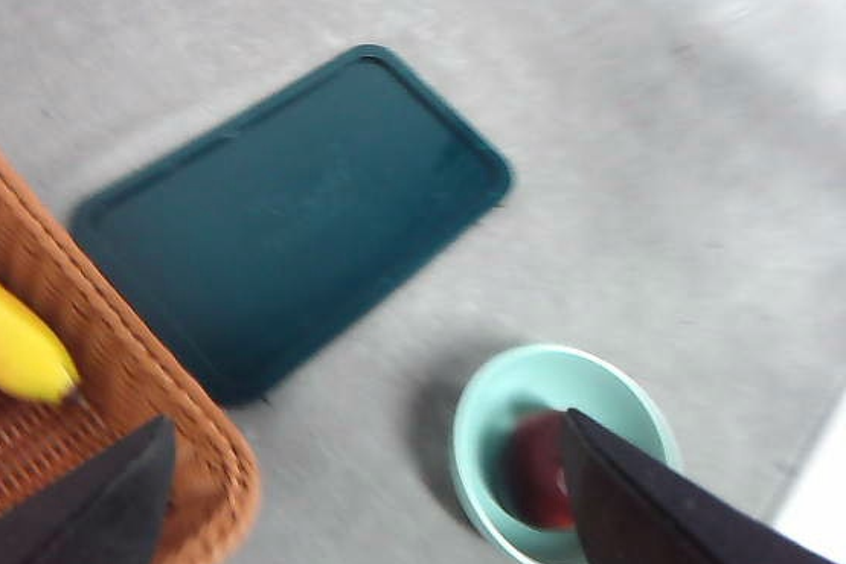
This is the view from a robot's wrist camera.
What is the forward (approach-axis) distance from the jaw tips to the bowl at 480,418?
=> The fingertips would draw level with the bowl at 480,418 after a forward move of 242 millimetres.
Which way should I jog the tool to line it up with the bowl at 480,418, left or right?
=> Measured against the claw, the bowl at 480,418 lies right.
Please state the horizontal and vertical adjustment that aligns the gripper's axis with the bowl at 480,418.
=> The alignment correction needed for the bowl at 480,418 in the tool frame is 64 millimetres right and 154 millimetres down.
